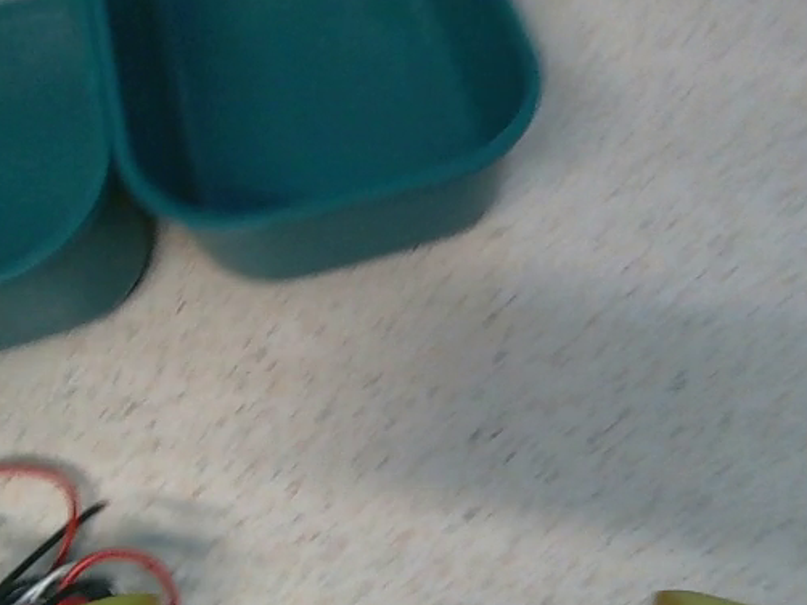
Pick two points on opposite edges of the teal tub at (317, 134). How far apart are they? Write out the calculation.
True span ≈ 14.8 cm
Edges: (114, 138), (518, 138)
Apparent span = 518 - 114 = 404 px
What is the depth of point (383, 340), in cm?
27.2
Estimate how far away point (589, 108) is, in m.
0.31
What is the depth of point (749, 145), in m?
0.30
